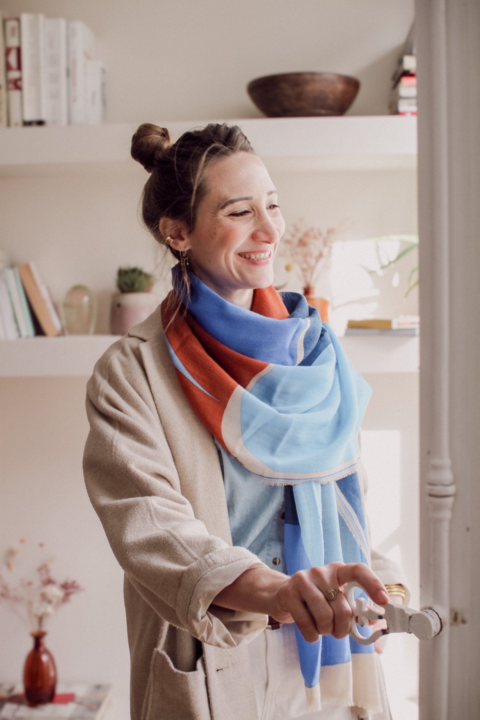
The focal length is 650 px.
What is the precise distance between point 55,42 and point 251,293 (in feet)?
4.07

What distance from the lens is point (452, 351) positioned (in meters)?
0.57

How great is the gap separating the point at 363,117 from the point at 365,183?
0.29 meters

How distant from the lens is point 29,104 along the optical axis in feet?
5.92

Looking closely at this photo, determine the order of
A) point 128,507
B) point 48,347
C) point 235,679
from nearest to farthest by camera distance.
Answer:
1. point 128,507
2. point 235,679
3. point 48,347

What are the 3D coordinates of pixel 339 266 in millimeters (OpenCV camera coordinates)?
(310, -290, 2021)

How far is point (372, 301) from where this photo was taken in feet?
6.64

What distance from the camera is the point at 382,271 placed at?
202 centimetres

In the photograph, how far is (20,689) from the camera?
2.08 metres

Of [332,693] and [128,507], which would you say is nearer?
[128,507]

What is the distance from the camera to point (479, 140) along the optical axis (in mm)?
564

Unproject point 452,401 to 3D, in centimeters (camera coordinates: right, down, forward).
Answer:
(19, 4, 57)

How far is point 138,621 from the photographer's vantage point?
88 centimetres

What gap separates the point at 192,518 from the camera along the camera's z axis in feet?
2.27

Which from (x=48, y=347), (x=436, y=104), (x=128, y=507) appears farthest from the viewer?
(x=48, y=347)

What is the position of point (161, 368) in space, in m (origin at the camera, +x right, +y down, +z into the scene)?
(-0.11, 0.01, 0.89)

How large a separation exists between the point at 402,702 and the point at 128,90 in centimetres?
205

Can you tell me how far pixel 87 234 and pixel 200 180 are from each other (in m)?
1.27

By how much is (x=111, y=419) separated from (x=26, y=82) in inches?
54.2

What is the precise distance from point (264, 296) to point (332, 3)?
1.41 meters

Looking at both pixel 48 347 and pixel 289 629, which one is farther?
pixel 48 347

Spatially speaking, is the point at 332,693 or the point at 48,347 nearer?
the point at 332,693

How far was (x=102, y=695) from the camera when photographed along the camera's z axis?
201cm
